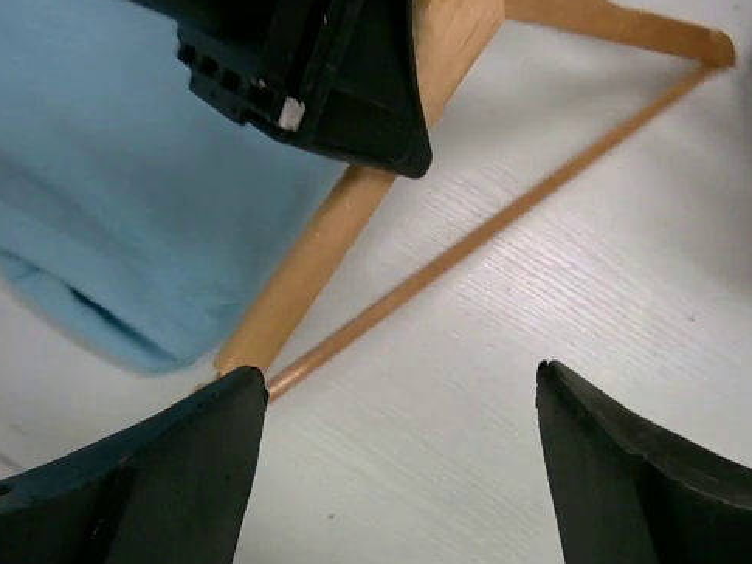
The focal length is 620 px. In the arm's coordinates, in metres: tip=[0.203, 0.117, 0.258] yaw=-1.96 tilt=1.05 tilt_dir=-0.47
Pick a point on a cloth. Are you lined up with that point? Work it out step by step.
Cloth: at (137, 214)
Spot straight below the gripper: (368, 393)
Offset right in the picture ~ -0.136 m
Offset up in the picture ~ 0.104 m
Picture right, in the arm's axes = (cos(yaw), sin(yaw)) = (cos(-1.96), sin(-1.96)) = (-0.379, -0.925)
Picture up, in the arm's axes = (-sin(yaw), cos(yaw)) = (0.925, -0.379)
Move = offset right * picture right + offset up * picture up = -0.136 * (-0.379, -0.925) + 0.104 * (0.925, -0.379) = (0.148, 0.086) m
Goal = tip + move = (0.203, 0.117) + (0.148, 0.086) = (0.351, 0.203) m
Length of the move = sqrt(0.148**2 + 0.086**2) = 0.171 m
Lined up (within 0.02 m)? 0.171 >= 0.02, so no
